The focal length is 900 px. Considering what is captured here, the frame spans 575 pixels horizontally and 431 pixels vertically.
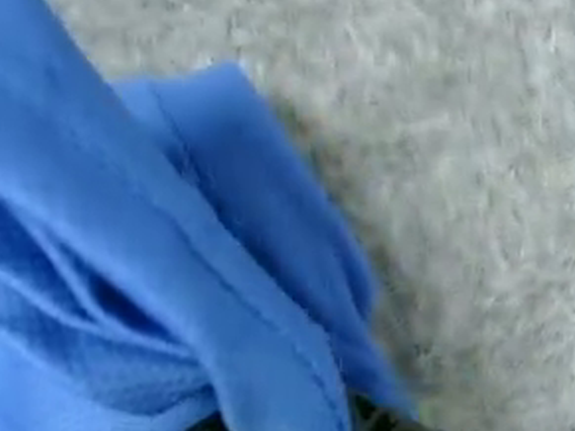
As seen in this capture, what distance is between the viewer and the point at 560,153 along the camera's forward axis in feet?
0.585

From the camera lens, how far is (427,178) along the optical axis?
0.579 feet

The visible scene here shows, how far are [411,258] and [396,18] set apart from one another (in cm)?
4.7

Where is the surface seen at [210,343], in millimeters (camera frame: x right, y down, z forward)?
(-10, 16, 114)

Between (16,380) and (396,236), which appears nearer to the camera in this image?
(16,380)

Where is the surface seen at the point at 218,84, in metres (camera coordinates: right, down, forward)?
(-0.012, -0.022, 0.154)

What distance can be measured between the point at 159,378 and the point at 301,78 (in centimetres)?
7.2

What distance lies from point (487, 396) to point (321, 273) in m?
0.049

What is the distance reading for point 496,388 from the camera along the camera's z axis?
6.85 inches

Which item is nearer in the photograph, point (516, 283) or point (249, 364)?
point (249, 364)

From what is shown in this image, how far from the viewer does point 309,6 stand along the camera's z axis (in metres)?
0.178

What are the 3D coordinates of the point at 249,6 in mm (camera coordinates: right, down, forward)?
(-7, -40, 177)

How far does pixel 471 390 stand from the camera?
17.4 cm

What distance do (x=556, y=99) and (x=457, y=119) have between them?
2.1cm

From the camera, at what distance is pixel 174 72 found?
175 millimetres

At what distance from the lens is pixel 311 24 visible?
0.178m

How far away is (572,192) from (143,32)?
3.52 inches

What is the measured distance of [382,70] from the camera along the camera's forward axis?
0.178 meters

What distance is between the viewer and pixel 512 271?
0.176 m

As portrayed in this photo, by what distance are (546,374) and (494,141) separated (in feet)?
0.156
